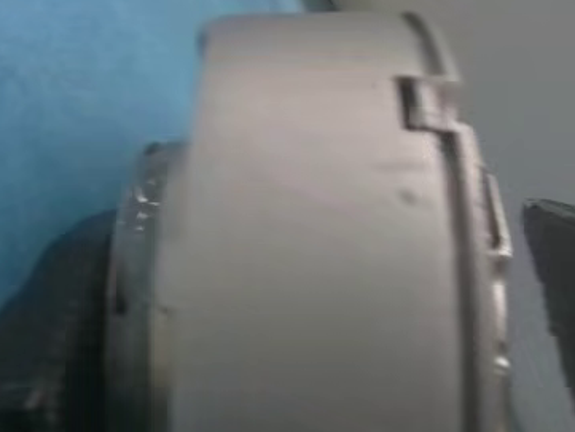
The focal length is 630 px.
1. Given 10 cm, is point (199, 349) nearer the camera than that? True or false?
True
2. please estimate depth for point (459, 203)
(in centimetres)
Maybe 7.0 cm.
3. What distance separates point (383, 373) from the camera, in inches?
Roughly 2.6 in from the viewpoint.
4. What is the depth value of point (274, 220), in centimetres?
The camera is 6.8 cm from point (274, 220).
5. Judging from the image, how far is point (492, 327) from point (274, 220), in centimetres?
Around 2.6 cm.
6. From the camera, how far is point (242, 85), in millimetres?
The depth is 76 mm.
